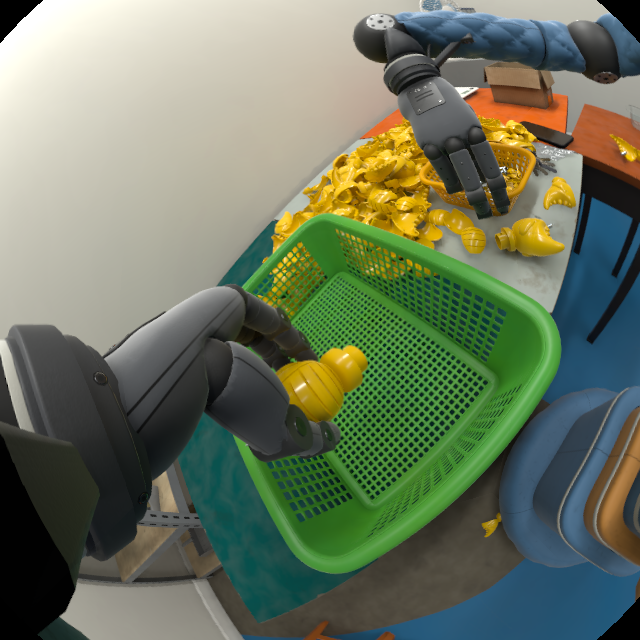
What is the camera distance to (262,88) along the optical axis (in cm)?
52.6

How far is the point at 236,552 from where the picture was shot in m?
0.264

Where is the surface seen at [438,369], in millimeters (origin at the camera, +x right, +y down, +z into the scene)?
(135, 56, 266)

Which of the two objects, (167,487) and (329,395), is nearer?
(329,395)

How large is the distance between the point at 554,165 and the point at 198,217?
870 millimetres

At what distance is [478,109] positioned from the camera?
1.620ft

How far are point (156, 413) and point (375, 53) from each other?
14.01 inches

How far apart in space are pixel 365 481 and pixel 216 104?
884mm

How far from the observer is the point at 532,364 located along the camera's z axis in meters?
0.149

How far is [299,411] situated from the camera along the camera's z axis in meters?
0.113

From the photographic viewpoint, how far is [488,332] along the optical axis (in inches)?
8.28

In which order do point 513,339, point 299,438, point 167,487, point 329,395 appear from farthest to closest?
point 167,487 > point 513,339 > point 329,395 > point 299,438

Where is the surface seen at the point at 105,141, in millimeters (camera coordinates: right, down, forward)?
(-543, -452, 365)

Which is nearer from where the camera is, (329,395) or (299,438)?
(299,438)

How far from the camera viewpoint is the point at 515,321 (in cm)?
17.2

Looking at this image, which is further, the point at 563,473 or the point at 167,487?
the point at 167,487

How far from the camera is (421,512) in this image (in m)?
0.130

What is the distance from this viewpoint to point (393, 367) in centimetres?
30.6

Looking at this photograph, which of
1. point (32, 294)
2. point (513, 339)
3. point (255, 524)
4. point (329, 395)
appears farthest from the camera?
point (32, 294)

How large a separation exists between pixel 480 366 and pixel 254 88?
2.845ft

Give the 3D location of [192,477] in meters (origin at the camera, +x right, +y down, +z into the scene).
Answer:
(-0.249, 0.307, 0.388)

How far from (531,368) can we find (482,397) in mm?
89

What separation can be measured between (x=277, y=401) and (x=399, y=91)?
1.001ft
